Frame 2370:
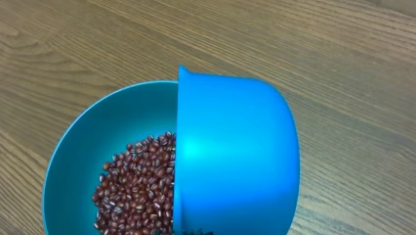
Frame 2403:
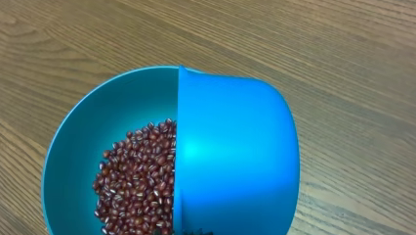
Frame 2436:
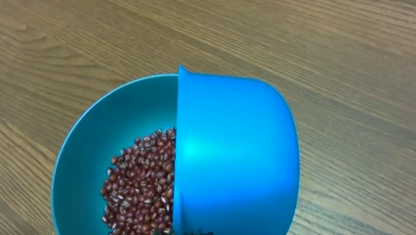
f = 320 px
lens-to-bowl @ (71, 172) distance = 24.7 cm
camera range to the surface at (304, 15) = 40.3 cm
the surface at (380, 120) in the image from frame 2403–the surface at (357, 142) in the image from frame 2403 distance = 3.4 cm
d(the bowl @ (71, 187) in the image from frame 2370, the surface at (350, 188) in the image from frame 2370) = 26.1 cm
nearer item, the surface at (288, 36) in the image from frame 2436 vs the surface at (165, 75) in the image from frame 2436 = the surface at (165, 75) in the image from frame 2436
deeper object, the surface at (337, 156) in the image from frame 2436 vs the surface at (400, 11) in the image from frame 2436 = the surface at (400, 11) in the image from frame 2436
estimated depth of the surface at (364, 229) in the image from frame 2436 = 29.5 cm
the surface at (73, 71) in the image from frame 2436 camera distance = 39.6 cm
